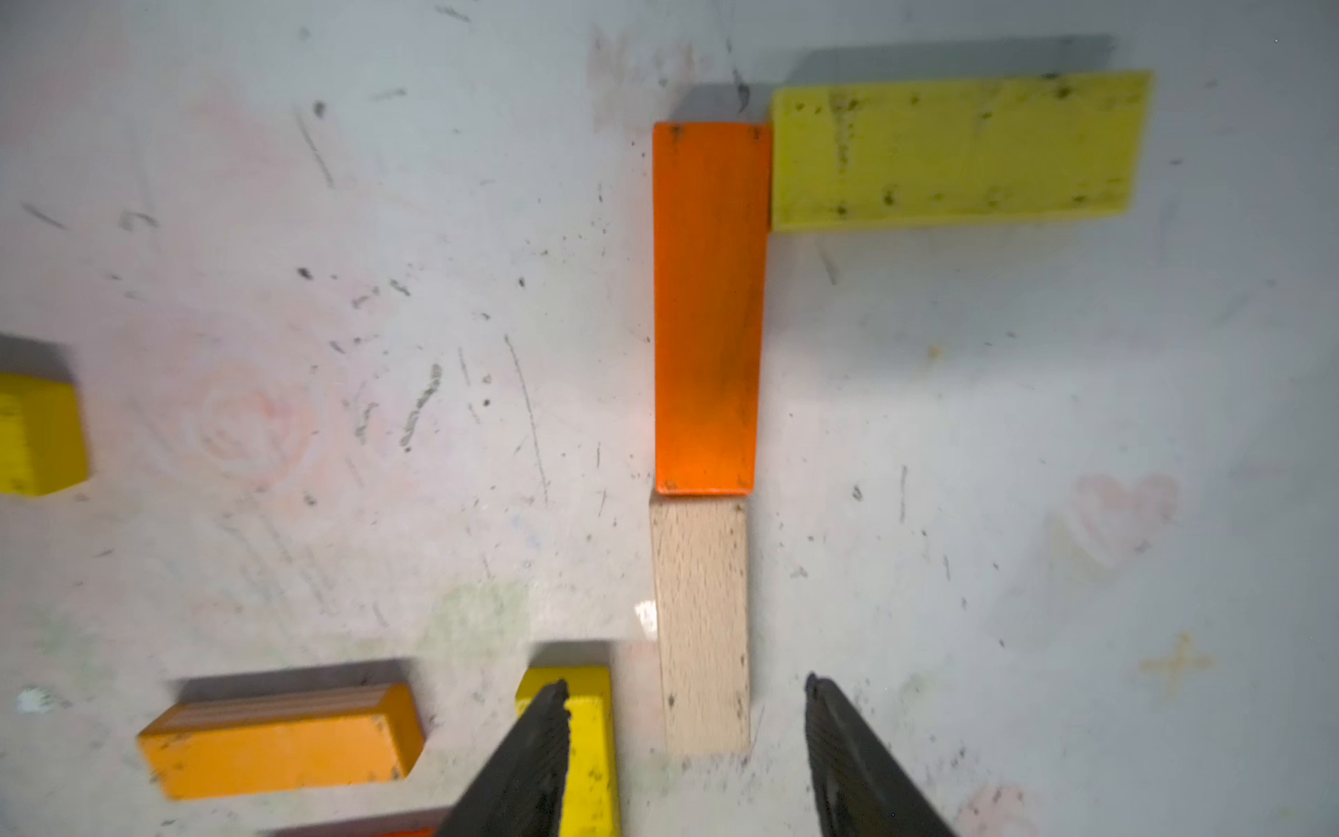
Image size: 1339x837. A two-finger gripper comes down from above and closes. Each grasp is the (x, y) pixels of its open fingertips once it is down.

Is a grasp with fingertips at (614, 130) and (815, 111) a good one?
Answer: No

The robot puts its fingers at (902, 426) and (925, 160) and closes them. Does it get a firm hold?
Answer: No

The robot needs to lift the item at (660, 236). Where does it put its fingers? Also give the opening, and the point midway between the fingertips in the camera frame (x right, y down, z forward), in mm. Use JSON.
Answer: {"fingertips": [[615, 456], [785, 461]], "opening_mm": 52, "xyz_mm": [7, 7, 144]}

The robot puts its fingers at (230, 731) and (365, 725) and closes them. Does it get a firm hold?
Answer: No

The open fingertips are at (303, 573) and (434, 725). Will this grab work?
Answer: No

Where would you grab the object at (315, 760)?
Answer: [[236, 640], [330, 808]]

